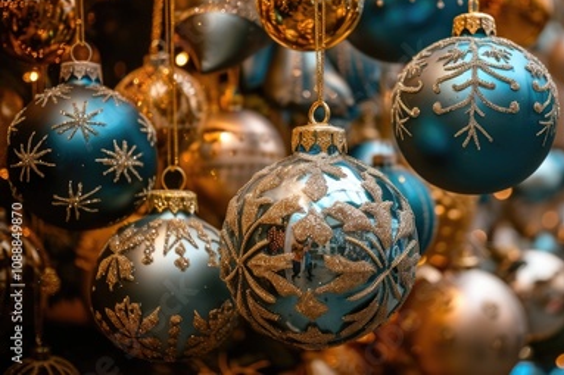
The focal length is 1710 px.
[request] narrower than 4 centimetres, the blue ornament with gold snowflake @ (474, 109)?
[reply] No.
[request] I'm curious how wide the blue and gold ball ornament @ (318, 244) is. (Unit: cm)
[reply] ~8.6 centimetres.
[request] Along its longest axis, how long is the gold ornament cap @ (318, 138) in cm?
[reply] ~2.5 centimetres.
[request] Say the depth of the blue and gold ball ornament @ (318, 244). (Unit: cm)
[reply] ~74.6 centimetres.
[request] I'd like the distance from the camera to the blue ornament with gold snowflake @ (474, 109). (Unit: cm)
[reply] ~79.6 centimetres.
